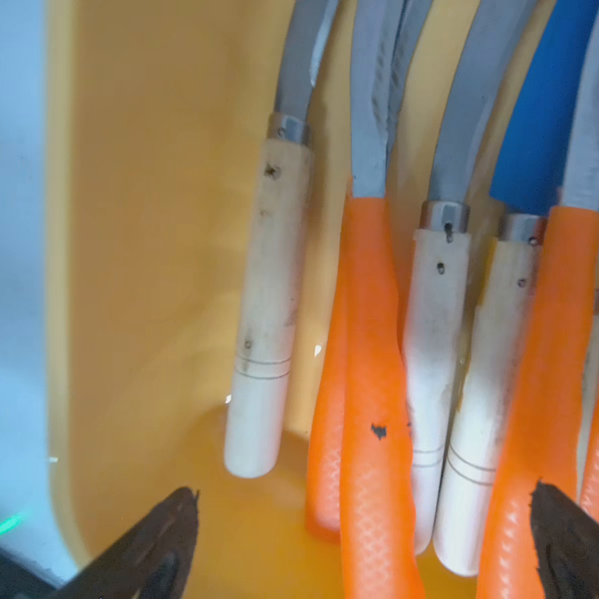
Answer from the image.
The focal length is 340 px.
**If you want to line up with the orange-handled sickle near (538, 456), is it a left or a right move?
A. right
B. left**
A.

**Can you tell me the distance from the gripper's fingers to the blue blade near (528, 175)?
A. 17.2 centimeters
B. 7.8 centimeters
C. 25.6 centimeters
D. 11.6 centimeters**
D.

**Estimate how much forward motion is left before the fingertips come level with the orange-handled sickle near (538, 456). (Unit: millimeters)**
16 millimeters.

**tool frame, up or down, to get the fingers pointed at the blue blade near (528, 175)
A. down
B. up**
B.

